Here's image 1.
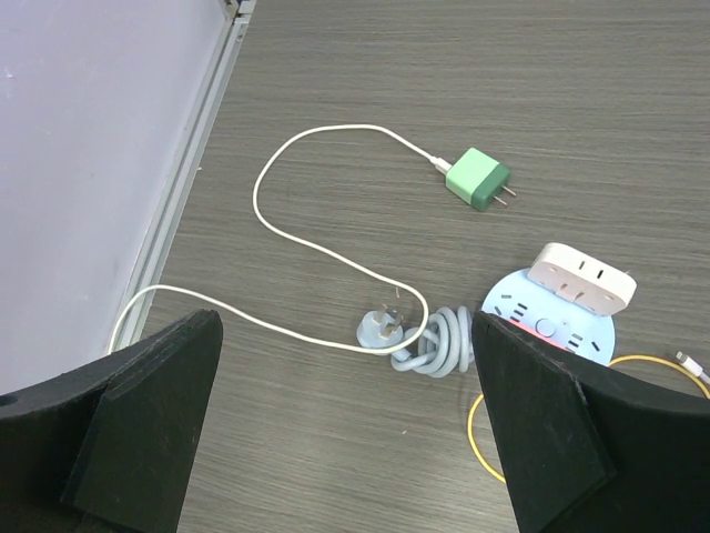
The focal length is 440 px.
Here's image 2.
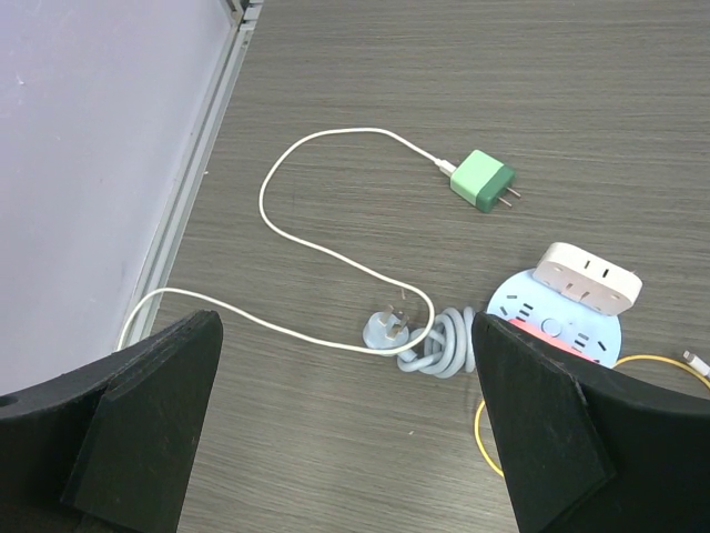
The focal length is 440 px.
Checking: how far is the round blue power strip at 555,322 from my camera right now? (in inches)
About 13.2 inches.
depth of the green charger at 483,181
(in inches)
About 15.3 inches.
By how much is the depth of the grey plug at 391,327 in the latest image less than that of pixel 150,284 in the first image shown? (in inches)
3.5 inches.
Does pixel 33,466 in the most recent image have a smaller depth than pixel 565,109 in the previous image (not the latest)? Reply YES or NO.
YES.
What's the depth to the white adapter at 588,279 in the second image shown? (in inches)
About 11.4 inches.
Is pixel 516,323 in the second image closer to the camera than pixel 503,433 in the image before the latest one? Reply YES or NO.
NO.
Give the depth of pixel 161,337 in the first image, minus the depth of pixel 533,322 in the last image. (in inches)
-8.8 inches.
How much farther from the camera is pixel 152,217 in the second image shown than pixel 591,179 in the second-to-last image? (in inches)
4.5 inches.
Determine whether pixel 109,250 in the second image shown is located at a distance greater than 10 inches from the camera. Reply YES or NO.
YES.
